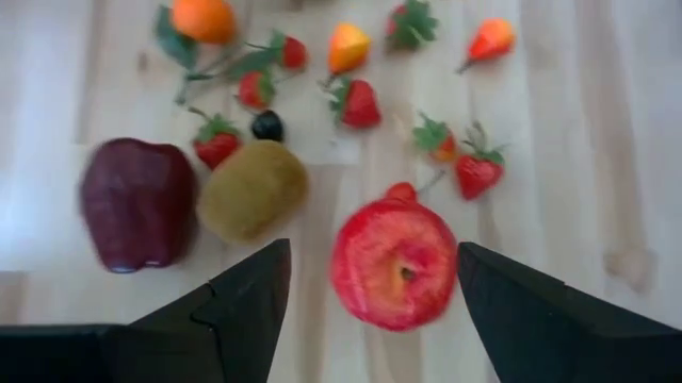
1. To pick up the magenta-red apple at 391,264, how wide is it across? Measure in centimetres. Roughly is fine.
7 centimetres.
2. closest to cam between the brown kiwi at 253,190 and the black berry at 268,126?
The brown kiwi.
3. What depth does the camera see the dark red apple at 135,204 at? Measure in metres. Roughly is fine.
0.20 metres.
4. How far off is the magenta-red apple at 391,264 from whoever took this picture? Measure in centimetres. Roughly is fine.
18 centimetres.
